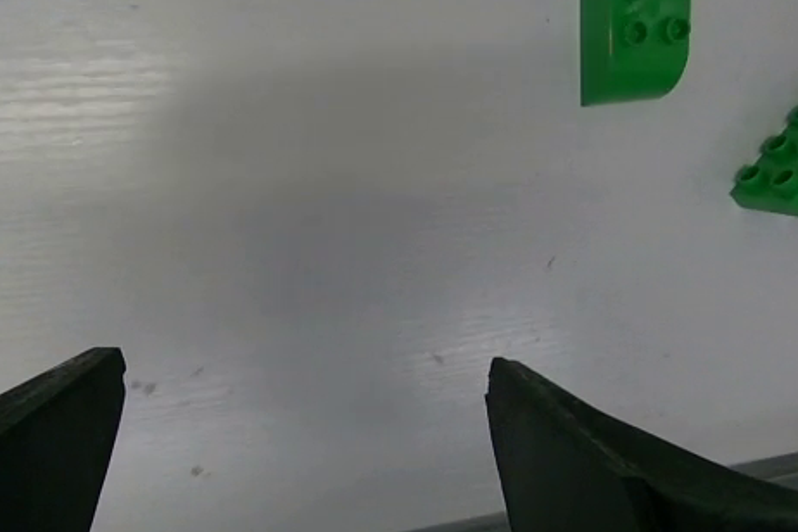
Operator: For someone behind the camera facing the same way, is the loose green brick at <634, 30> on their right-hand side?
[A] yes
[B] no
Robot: A
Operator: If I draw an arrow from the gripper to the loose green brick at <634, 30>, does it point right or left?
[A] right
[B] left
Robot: A
